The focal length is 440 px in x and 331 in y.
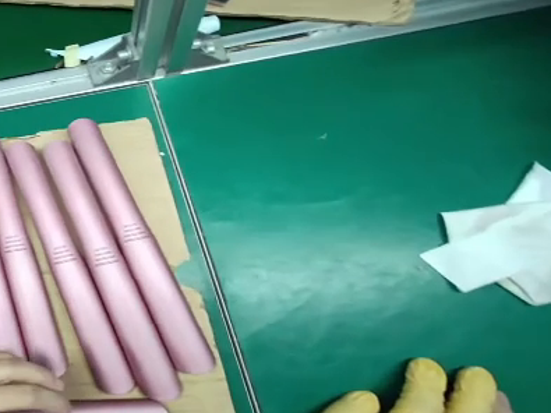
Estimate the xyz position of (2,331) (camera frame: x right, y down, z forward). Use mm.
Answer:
(-181, 132, 306)

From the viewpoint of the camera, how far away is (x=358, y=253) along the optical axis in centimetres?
41.9

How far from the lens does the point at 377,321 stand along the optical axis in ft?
1.317

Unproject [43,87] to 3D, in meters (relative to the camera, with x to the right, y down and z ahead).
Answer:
(-0.188, -0.157, 0.398)

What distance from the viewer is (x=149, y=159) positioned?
383 mm

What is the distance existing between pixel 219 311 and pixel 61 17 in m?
0.395

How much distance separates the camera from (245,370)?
0.364 metres

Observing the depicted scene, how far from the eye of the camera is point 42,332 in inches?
12.45

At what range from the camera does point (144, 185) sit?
373 mm

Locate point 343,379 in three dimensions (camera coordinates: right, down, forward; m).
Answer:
(0.041, 0.155, 0.382)

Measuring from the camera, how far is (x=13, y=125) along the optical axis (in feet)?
1.214

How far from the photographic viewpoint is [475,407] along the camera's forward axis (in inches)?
15.13

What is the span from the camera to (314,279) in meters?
0.401
